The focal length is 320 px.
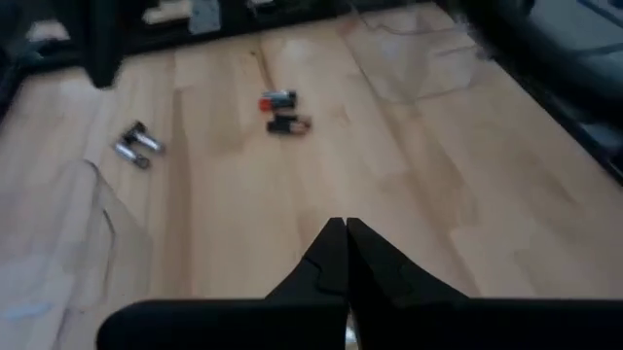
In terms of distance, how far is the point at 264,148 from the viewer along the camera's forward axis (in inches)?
15.50

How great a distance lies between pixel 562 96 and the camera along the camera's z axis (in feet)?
1.357

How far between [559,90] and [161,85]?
57.0 cm

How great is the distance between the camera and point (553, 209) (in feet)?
1.047

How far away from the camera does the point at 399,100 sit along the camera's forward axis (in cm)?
42.6

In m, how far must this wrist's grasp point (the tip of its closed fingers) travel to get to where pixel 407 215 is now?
0.234

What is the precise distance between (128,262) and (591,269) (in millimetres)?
440

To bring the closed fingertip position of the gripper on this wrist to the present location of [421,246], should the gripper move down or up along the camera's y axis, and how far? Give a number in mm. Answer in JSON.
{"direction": "down", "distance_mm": 48}

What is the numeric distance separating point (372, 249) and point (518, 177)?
0.340 metres

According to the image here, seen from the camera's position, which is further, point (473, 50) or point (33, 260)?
point (473, 50)

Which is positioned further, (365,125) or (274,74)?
(274,74)

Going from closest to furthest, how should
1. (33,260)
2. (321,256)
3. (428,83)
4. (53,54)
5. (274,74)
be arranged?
(321,256)
(33,260)
(428,83)
(274,74)
(53,54)

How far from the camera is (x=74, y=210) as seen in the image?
35.6cm

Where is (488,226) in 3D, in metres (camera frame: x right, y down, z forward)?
(0.175, 0.048, 0.314)

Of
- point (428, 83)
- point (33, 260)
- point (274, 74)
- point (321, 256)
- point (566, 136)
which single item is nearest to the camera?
point (321, 256)

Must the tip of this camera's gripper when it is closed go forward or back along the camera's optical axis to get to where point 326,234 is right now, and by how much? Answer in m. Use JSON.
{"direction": "back", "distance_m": 0.021}

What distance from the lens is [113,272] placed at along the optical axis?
310mm

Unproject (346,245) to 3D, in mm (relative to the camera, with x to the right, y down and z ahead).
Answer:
(8, 17, 81)

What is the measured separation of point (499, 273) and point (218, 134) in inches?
13.86

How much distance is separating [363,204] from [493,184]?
0.144m

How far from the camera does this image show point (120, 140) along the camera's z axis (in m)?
0.403

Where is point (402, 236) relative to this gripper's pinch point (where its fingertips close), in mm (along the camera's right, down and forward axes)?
(78, 39, 203)

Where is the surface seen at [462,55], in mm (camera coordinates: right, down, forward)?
(227, -186, 477)

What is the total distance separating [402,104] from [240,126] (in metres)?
0.219

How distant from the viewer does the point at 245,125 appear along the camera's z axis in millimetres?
420

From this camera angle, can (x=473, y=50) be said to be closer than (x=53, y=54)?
Yes

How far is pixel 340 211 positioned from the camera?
33.4cm
